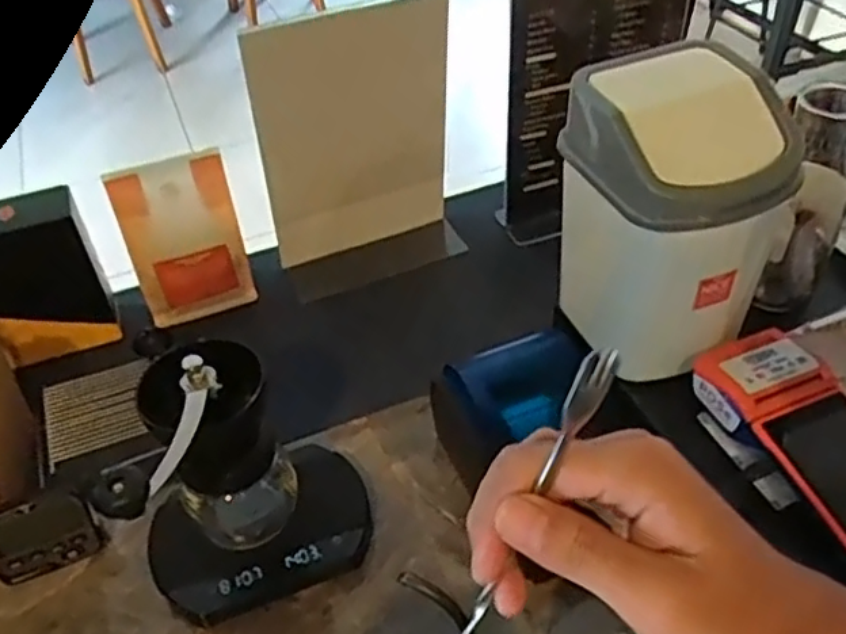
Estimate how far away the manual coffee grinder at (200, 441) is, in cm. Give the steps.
Opposite edges: (223, 339), (225, 549)
Real size ≈ 14.9 cm
Size in pixels = √((225 - 223)² + (549 - 339)²) = 210 px
Focal length ≈ 780 px
Depth = focal length × real size / size in pixels = 780 × 14.9 / 210 = 55.3 cm
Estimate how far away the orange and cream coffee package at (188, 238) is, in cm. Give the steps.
Opposite edges: (159, 160), (200, 318)
Real size ≈ 17.1 cm
Size in pixels = √((200 - 159)² + (318 - 160)²) = 163 px
Depth = focal length × real size / size in pixels = 780 × 17.1 / 163 = 81.8 cm
